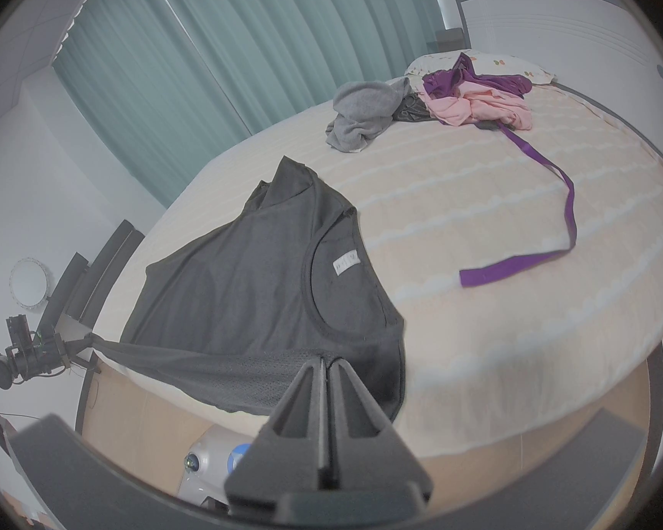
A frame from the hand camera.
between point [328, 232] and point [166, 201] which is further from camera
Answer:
point [166, 201]
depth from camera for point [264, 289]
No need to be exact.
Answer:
251 mm
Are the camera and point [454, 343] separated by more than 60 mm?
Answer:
yep
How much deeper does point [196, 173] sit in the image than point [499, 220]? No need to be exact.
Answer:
1522 mm
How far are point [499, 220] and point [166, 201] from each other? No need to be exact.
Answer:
3006 mm
